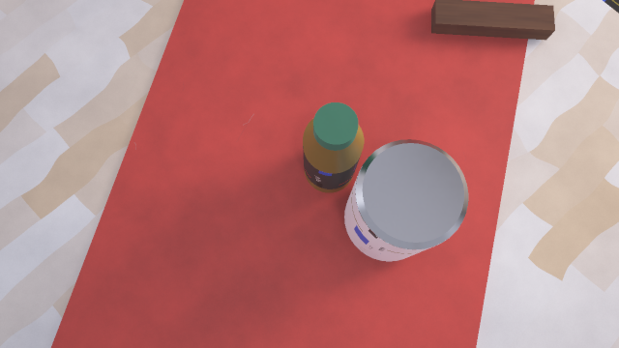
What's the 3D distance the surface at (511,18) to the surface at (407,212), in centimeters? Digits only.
25.4
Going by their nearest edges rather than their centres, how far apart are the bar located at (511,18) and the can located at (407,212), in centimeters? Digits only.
15.1
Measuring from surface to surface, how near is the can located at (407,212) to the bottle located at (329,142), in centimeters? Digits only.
0.8
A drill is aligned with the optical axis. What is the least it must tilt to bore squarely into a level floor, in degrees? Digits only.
15
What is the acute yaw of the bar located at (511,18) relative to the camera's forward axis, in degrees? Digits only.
86
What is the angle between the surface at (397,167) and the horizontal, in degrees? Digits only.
0
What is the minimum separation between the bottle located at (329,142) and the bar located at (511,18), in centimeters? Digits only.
14.6
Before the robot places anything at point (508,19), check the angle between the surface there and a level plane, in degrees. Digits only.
0
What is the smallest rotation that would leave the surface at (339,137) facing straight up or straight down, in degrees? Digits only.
1
